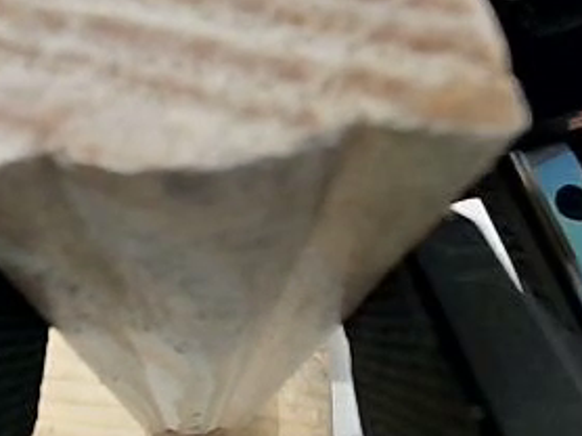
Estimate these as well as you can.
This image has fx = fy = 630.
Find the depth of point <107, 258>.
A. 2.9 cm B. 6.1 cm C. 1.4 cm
B. 6.1 cm
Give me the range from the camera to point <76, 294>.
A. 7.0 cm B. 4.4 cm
A. 7.0 cm
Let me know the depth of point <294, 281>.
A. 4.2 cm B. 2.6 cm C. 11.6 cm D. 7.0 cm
D. 7.0 cm
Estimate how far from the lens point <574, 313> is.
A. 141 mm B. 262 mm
A. 141 mm
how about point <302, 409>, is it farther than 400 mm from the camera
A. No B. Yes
A. No
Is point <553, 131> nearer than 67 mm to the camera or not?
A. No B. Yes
A. No
